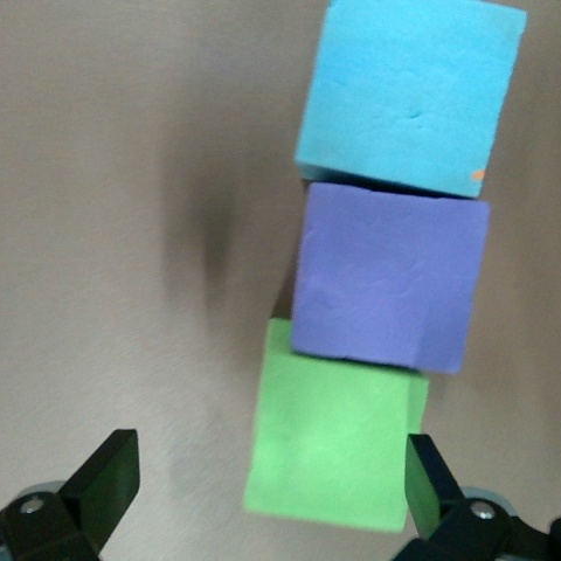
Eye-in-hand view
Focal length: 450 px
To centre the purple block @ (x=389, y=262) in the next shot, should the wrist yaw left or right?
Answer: Right
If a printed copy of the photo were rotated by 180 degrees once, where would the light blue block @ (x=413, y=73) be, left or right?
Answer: Left
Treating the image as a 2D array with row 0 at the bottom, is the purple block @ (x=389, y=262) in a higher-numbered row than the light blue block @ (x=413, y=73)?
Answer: No
